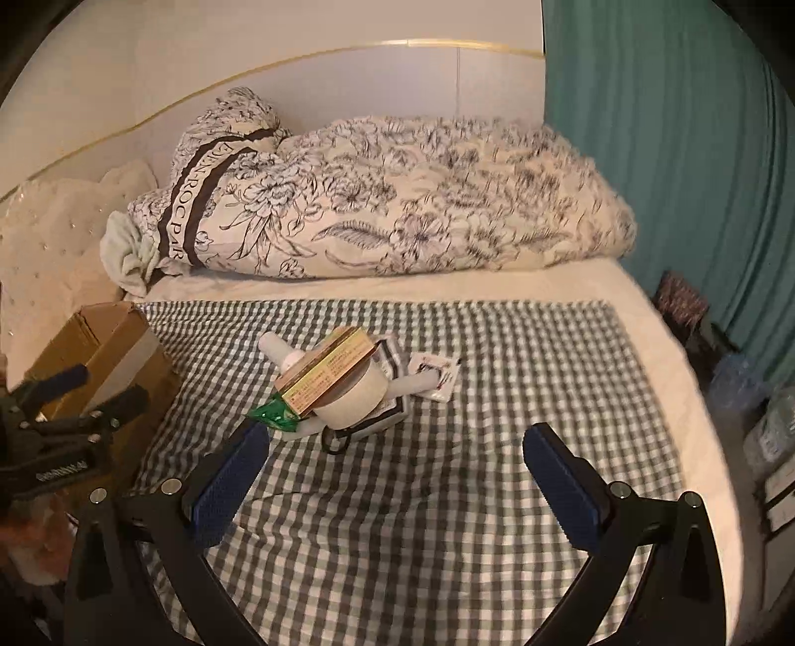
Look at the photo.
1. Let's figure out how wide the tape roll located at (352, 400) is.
1.5 inches
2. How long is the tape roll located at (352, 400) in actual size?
3.0 inches
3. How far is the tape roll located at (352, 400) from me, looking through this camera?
10.7 inches
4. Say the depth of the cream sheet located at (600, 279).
20.3 inches
